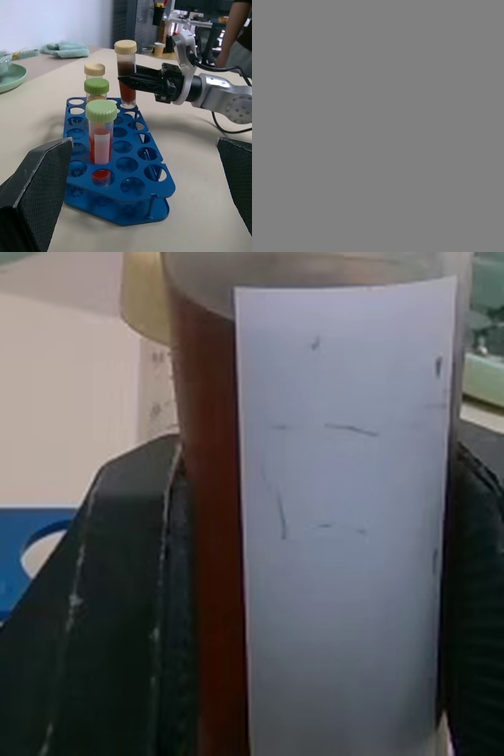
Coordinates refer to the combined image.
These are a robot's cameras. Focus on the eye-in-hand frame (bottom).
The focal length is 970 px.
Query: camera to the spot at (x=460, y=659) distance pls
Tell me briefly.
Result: The spot at (x=460, y=659) lies at roughly 8.2 centimetres from the camera.
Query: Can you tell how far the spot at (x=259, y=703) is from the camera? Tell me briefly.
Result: The spot at (x=259, y=703) is at a depth of 8.4 centimetres.
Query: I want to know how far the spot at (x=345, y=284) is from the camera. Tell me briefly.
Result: From where the picture was taken, the spot at (x=345, y=284) is about 7.1 centimetres away.
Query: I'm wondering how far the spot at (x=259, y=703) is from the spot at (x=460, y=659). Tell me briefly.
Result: The Euclidean distance from the spot at (x=460, y=659) to the spot at (x=259, y=703) measures 1.7 centimetres.
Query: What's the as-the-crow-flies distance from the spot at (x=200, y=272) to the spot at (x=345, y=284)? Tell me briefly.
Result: A string stretched from the spot at (x=200, y=272) to the spot at (x=345, y=284) would measure 1.2 centimetres.
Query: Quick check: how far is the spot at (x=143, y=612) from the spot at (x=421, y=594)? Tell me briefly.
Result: Measured in 3D, the distance from the spot at (x=143, y=612) to the spot at (x=421, y=594) is 2.6 centimetres.
